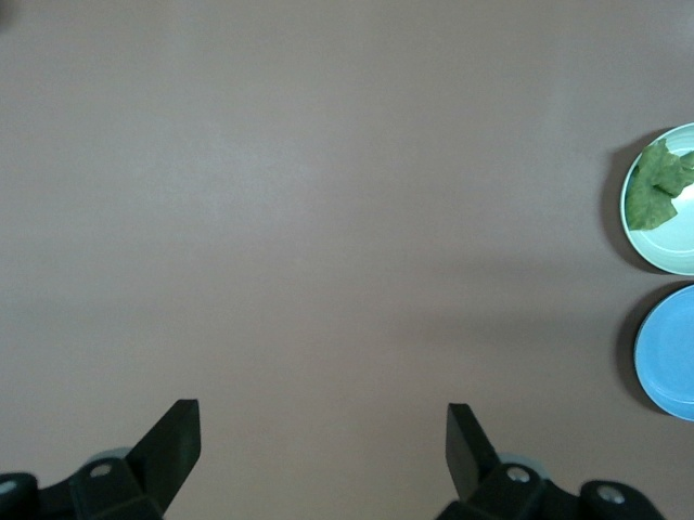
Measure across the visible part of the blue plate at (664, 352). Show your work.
Physical size ≈ 15.6 cm
Edge pixels: (664, 299), (664, 410)
Apparent size = 410 - 299 = 111 px
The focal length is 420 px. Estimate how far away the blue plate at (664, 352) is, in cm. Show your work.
Distance = focal length * physical size / apparent size = 420 * 15.6 / 111 = 59.0 cm
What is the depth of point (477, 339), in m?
0.60
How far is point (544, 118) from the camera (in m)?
0.56
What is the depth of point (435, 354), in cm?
60.2
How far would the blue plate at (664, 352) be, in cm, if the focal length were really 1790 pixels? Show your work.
Distance = focal length * physical size / apparent size = 1790 * 15.6 / 111 = 251.6 cm
